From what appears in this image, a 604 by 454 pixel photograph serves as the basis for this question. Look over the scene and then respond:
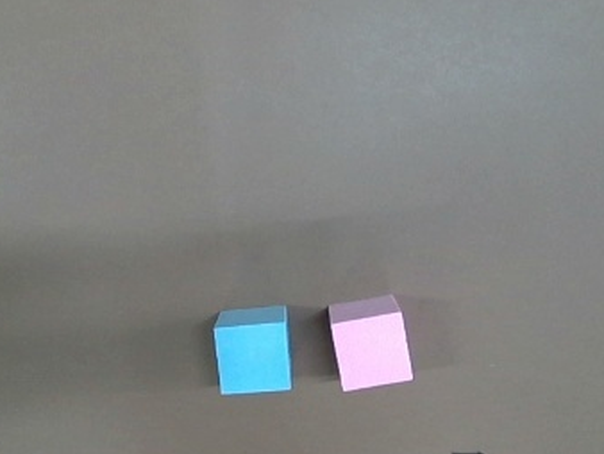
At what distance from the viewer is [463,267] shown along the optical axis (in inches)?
24.87

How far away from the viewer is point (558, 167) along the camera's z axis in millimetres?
616

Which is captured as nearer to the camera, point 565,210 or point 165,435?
point 565,210

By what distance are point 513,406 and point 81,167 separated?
45.8 cm

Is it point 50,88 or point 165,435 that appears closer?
point 50,88

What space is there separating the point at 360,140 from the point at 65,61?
0.274 meters

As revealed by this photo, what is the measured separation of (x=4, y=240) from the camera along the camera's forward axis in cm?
64.0

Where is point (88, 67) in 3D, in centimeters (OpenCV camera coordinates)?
(-19.2, -14.4, 61.5)

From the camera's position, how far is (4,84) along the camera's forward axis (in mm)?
620

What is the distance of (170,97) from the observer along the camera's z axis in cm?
61.7

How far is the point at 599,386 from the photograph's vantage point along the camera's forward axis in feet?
2.112

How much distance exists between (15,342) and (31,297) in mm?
47

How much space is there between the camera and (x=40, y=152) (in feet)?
2.059

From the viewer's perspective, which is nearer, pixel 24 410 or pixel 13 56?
pixel 13 56

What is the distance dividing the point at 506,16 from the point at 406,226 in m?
0.202

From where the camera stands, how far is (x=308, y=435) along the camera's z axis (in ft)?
2.162

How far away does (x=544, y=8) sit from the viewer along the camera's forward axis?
597 millimetres

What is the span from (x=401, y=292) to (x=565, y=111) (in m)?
0.216

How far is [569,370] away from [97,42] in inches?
20.63

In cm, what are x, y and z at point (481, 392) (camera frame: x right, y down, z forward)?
(16.7, 15.4, 64.8)

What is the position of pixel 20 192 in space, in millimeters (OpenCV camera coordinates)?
(-260, -32, 633)
